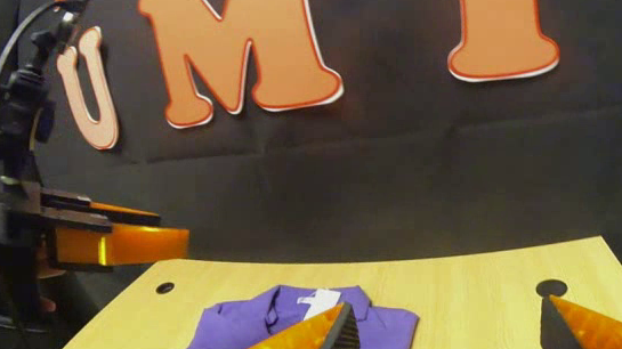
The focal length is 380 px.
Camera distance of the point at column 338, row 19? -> 44.3 cm
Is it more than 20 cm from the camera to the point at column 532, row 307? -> yes
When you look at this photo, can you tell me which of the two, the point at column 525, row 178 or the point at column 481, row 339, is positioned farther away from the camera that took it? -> the point at column 525, row 178
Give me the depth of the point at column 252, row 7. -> 46.9 cm
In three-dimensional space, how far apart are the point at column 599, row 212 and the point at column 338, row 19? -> 55.5 cm
